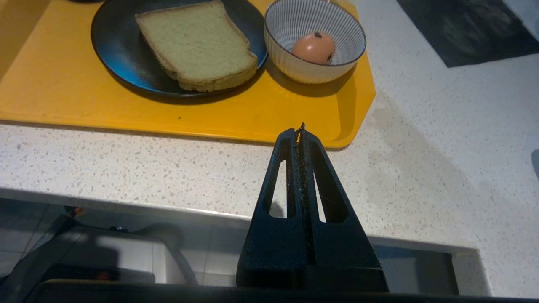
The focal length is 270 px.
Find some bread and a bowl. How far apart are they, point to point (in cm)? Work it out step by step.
Bread: pixel (197, 41), depth ~ 29.9 cm
Bowl: pixel (296, 18), depth ~ 34.2 cm
Difference in the image plane ~ 12.4 cm
Depth difference = 34.2 - 29.9 = 4.3 cm
Total distance = sqrt(difference in the image plane**2 + depth difference**2) = sqrt(12.4**2 + 4.3**2) = 13.1 cm
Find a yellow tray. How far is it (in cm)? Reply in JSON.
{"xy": [60, 89], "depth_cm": 28.0}
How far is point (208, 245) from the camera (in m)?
1.042
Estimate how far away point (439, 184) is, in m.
0.310
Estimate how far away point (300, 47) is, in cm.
31.3
